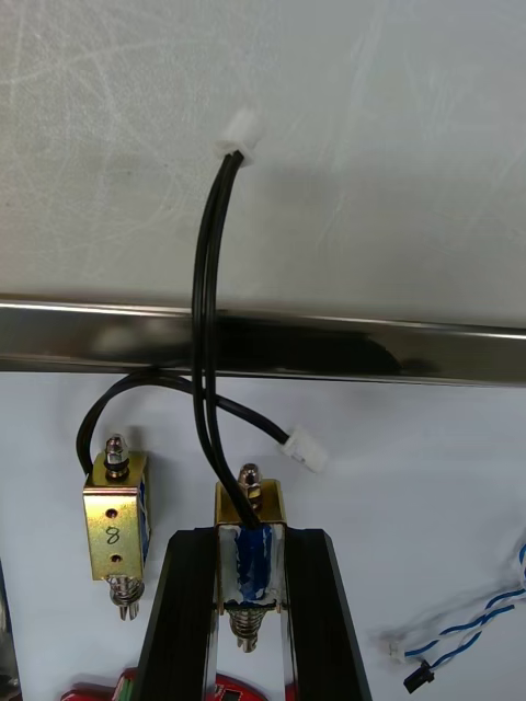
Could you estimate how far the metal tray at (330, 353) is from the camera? 11.1 cm
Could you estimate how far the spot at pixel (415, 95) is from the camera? 9.6 cm
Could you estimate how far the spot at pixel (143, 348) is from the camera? 10.9 cm
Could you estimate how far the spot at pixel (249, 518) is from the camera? 9.6 cm
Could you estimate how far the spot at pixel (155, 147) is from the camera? 9.6 cm
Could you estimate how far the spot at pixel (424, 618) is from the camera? 14.8 cm
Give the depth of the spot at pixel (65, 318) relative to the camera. 10.5 cm
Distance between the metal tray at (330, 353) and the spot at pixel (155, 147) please 6.4 cm
